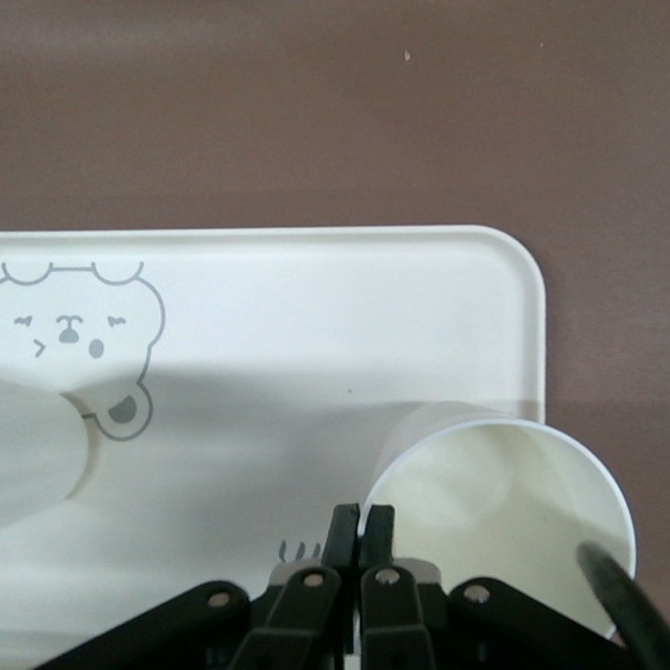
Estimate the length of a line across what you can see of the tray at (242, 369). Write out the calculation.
Physical size: about 17.3 cm
Edge pixels: (242, 230), (248, 589)
Size in the image = sqrt((248 - 242)^2 + (589 - 230)^2) = 359 px
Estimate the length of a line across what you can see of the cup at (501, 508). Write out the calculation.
Physical size: about 7.8 cm
Edge pixels: (376, 472), (633, 547)
Size in the image = sqrt((633 - 376)^2 + (547 - 472)^2) = 268 px
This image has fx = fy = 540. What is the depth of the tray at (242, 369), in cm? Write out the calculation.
Depth = focal length * physical size / size in the image = 540 * 17.3 / 359 = 26.0 cm
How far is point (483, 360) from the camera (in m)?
0.25
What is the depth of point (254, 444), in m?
0.26
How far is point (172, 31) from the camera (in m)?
0.28
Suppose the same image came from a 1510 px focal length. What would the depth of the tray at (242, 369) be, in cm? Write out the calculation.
Depth = focal length * physical size / size in the image = 1510 * 17.3 / 359 = 72.8 cm
